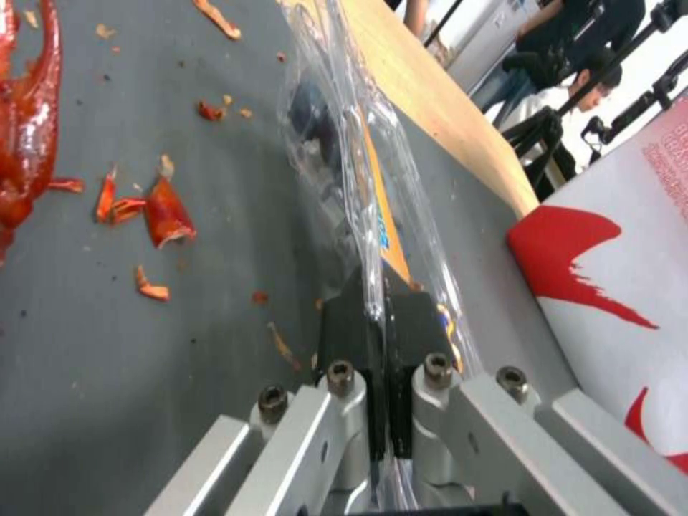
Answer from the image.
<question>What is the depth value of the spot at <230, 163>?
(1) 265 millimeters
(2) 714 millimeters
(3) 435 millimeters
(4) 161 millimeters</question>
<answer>4</answer>
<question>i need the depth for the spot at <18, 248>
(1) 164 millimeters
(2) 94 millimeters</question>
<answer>2</answer>
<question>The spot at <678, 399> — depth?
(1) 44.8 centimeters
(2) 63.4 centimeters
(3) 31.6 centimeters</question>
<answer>3</answer>
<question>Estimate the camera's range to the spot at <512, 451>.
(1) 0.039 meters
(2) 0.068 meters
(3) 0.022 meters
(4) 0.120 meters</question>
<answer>2</answer>
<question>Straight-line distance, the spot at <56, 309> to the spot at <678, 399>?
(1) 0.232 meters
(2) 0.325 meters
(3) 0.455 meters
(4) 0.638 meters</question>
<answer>3</answer>
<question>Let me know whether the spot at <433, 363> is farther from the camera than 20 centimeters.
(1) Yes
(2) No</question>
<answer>2</answer>
